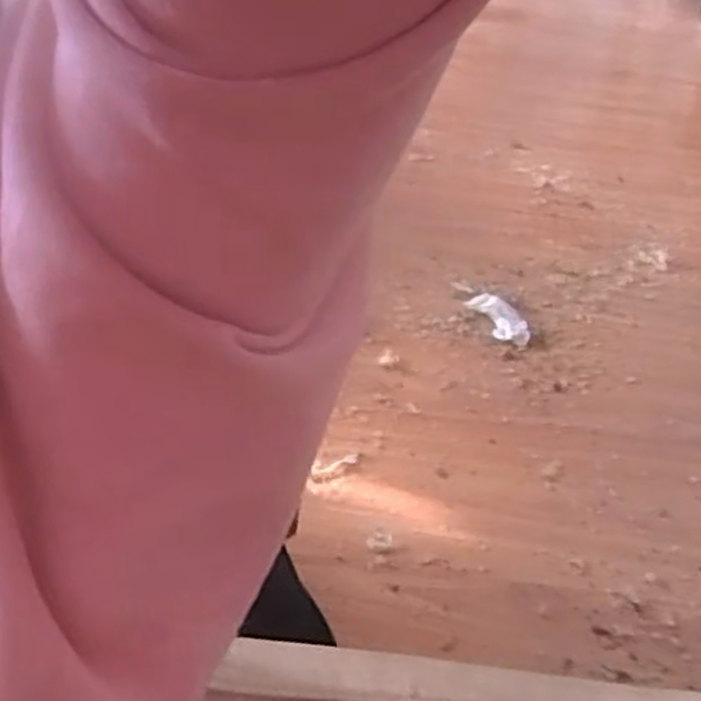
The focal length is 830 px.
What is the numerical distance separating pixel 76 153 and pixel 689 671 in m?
0.760

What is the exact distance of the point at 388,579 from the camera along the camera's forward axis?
854 millimetres

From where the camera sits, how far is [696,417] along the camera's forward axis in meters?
1.108

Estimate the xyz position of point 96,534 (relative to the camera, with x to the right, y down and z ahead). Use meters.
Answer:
(-0.073, 0.054, 0.251)

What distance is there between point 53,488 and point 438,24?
0.169 meters

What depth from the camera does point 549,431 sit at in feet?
3.354

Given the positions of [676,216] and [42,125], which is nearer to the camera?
[42,125]

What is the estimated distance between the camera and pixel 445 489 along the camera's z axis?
0.949 meters

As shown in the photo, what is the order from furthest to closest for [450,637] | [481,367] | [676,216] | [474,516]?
[676,216], [481,367], [474,516], [450,637]

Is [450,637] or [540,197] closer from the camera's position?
[450,637]

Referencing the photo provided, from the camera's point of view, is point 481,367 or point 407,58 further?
point 481,367

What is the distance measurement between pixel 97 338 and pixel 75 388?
16 mm

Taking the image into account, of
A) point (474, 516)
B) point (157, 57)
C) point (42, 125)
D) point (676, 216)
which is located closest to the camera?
point (157, 57)

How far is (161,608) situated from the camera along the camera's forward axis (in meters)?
0.264

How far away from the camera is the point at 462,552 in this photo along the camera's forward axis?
879 millimetres

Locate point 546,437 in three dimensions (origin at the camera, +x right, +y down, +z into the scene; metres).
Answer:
(0.244, 0.108, 1.013)

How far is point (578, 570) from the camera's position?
2.811ft

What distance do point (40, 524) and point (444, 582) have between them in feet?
2.159

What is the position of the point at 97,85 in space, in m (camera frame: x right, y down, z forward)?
(-0.064, -0.068, 0.219)

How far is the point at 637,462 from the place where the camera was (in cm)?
100.7

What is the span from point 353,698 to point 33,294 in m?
0.436

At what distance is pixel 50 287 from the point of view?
0.756 feet

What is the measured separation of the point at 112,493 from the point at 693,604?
0.773m
